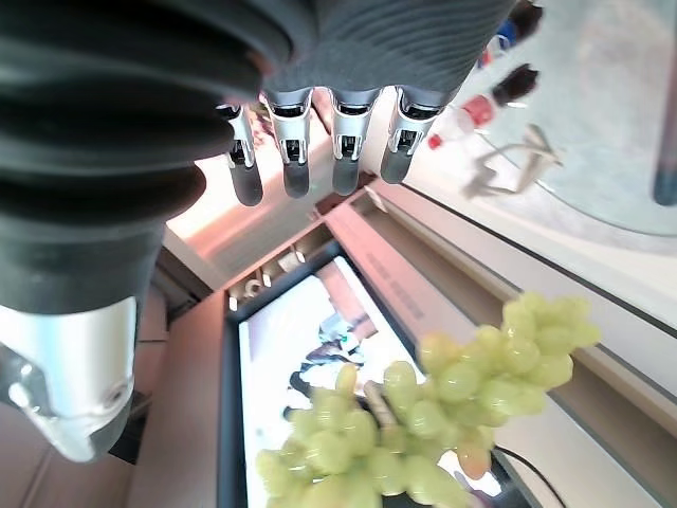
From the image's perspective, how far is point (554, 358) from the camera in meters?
0.219

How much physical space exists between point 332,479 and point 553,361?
0.160 metres

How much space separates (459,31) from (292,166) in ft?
0.334

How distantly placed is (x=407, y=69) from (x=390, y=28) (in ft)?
0.048

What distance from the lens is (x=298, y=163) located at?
0.164 metres

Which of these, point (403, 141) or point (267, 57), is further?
point (403, 141)

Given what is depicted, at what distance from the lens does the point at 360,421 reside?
222 mm

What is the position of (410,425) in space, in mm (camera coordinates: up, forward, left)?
(-102, 223, -58)

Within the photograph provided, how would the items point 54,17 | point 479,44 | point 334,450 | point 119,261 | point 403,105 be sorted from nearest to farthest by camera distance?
point 54,17
point 119,261
point 479,44
point 403,105
point 334,450

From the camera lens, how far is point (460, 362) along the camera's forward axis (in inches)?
9.19

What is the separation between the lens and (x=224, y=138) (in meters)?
0.064

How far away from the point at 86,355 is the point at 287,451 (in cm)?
19.5

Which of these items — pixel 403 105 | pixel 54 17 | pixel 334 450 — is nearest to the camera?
pixel 54 17

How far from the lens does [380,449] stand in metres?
0.218

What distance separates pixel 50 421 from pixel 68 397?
0.019 metres

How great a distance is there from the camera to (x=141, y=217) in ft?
0.186

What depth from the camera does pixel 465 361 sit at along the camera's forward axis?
23.4 cm

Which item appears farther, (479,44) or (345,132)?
(345,132)

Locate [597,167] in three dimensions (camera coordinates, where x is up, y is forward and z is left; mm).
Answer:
(210, 681, -552)

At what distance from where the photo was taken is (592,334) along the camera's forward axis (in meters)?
0.223

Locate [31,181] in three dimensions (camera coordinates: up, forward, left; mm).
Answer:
(12, 45, 39)

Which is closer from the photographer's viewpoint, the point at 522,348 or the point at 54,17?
the point at 54,17

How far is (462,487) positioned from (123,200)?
0.819ft
